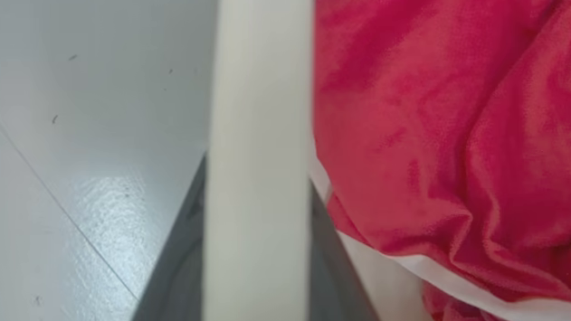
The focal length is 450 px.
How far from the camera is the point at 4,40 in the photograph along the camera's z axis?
191mm

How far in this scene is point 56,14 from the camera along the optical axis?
0.193 metres

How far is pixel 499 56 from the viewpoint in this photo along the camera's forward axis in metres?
0.181

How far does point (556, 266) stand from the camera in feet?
0.622
